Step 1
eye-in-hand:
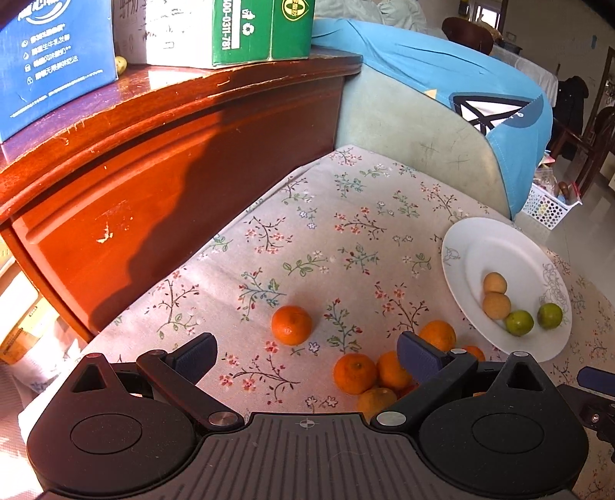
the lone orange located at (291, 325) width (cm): 3.3
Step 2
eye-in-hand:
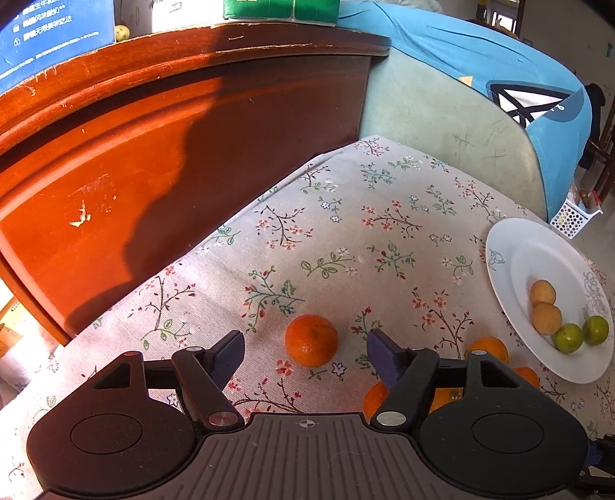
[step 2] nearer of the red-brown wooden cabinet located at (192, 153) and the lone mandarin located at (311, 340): lone mandarin
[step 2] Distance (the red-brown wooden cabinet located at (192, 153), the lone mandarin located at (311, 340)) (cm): 15.6
